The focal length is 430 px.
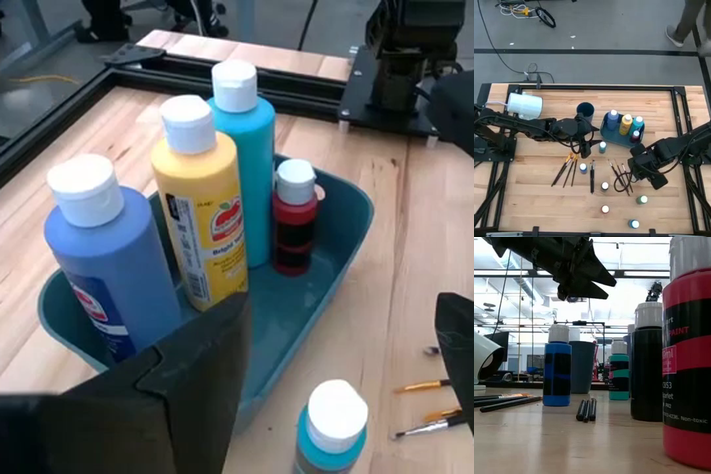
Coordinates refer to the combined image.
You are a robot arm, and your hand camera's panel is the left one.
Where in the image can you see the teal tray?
(331, 268)

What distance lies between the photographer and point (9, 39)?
2.673 meters

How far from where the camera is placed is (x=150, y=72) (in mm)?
586

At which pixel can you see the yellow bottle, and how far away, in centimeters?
(199, 197), 24.9 centimeters

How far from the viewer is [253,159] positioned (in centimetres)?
28.4

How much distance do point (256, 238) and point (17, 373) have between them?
0.629ft

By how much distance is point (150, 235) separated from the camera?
0.222 metres

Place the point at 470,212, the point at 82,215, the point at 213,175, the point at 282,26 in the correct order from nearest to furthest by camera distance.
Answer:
the point at 82,215, the point at 213,175, the point at 470,212, the point at 282,26

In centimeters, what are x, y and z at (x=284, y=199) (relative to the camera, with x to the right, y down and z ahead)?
(3.4, -2.7, 30.2)

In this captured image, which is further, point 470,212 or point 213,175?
point 470,212

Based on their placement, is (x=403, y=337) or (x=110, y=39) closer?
(x=403, y=337)

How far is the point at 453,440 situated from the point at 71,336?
0.249 meters

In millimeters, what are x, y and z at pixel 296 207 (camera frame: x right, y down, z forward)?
(43, -21, 301)

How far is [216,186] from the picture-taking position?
0.810 ft

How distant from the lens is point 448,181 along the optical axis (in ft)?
1.430

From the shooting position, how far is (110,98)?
57.6 cm

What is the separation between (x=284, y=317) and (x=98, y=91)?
0.405 metres

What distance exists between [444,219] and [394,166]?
90 mm

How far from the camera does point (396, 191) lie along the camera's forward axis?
0.428 metres
